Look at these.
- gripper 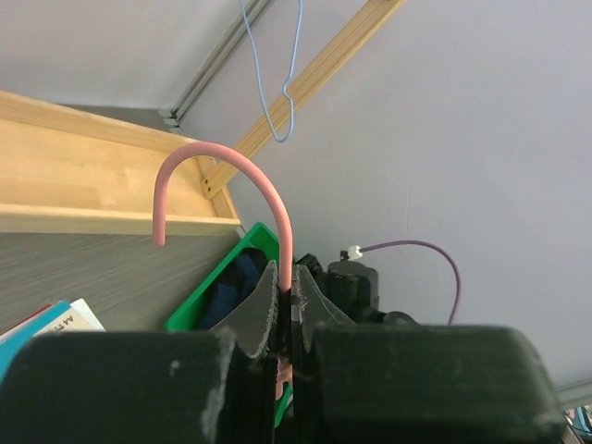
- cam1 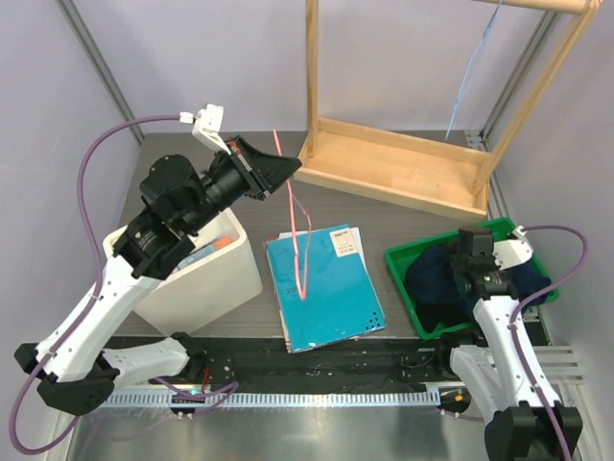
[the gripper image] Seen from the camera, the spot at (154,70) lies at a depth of 81.0 centimeters.
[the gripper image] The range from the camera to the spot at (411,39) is 68.8 centimeters.
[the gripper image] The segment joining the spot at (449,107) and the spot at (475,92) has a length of 5.0 centimeters.
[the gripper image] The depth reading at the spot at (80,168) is 65.3 centimeters.
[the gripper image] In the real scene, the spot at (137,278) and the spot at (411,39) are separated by 66.8 centimeters, point to point.
